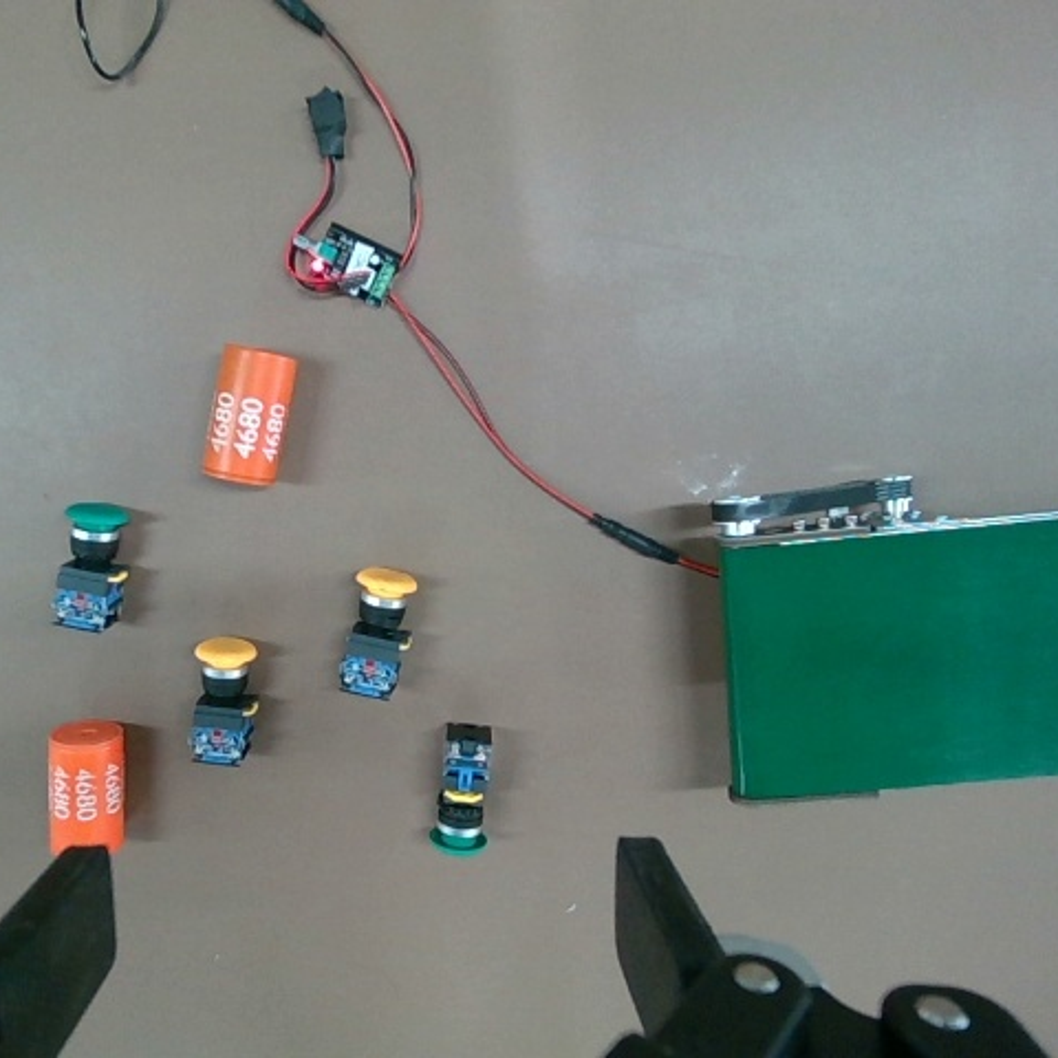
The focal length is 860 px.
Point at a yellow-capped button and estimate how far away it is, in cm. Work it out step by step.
Location: (384, 583)
Endpoints: (358, 583), (415, 583)
Size in pixels = 415 - 358 = 57 px
Real size ≈ 3.5 cm
Depth = focal length × real size / size in pixels = 860 × 3.5 / 57 = 52.8 cm
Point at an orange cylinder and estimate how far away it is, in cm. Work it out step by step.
Location: (247, 424)
Endpoints: (237, 480), (262, 348)
Size in pixels = √((262 - 237)² + (480 - 348)²) = 134 px
Real size ≈ 8.0 cm
Depth = focal length × real size / size in pixels = 860 × 8.0 / 134 = 51.3 cm
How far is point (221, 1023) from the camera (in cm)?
60.9
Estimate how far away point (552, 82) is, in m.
0.509
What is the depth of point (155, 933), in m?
0.602
